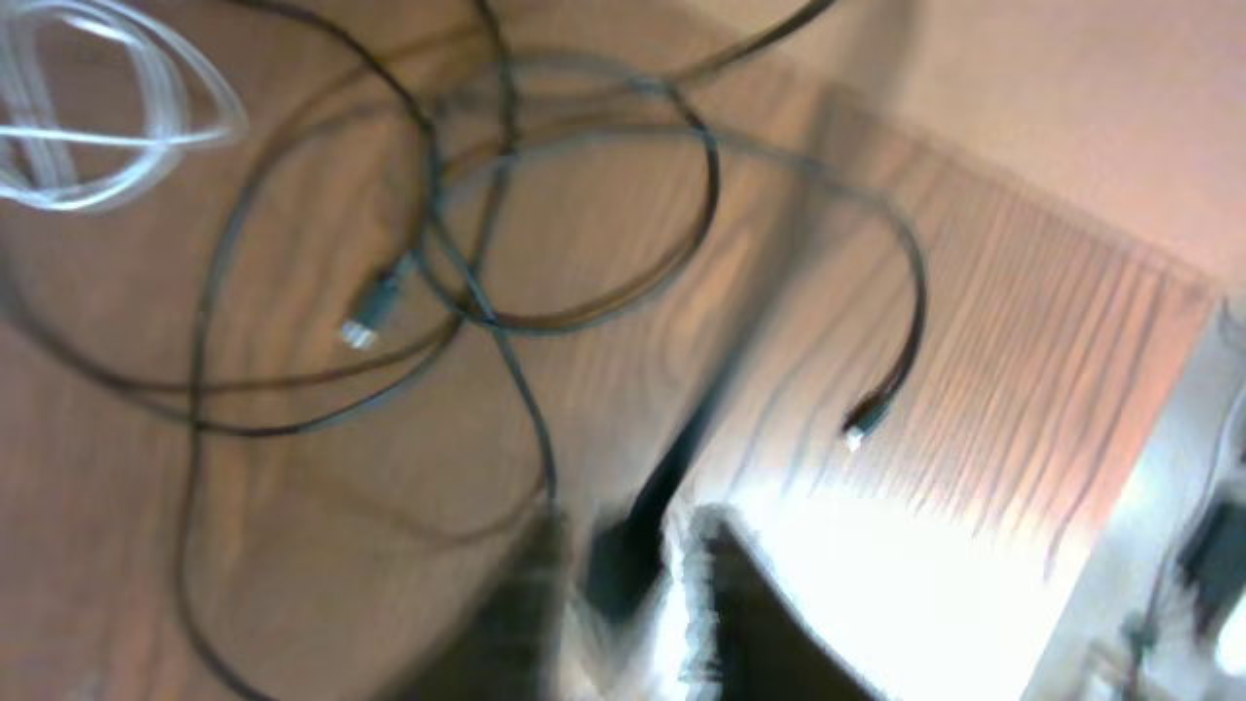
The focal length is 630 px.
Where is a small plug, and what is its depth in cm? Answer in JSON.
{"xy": [378, 298], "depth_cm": 33.9}
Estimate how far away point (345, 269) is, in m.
0.34
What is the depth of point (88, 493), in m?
0.34
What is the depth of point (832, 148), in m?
0.35
